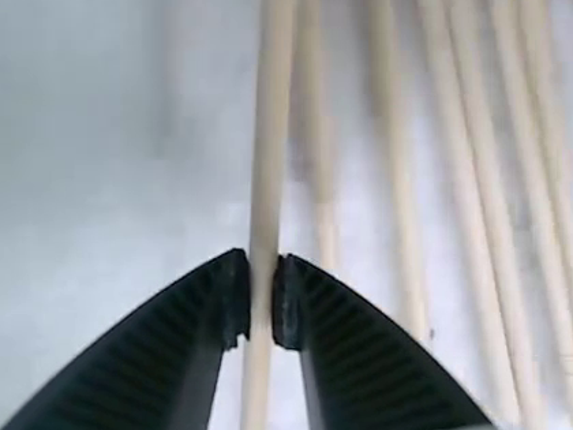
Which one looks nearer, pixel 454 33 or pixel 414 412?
pixel 414 412

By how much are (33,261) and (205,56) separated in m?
0.067

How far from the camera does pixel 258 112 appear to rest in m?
0.146

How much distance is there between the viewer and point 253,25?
14.0cm

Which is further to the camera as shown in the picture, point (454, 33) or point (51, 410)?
point (454, 33)

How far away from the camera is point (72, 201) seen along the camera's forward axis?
149 mm

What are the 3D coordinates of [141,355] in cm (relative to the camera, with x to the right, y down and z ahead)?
(-2.3, 2.2, 10.0)

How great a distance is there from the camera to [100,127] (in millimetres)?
144

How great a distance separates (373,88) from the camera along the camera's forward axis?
5.82 inches

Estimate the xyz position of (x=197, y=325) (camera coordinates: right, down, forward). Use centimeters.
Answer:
(-1.6, 1.9, 10.8)

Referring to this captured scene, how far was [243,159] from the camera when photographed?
150 millimetres

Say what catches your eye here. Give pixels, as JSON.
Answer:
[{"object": "single chopstick", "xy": [276, 71]}]

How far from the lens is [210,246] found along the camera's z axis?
0.157 meters

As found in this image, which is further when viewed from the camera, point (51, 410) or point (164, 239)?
point (164, 239)

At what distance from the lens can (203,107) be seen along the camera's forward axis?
145mm

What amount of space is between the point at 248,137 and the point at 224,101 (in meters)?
0.010

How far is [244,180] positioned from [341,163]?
24mm

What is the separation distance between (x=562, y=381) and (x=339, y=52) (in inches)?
4.53
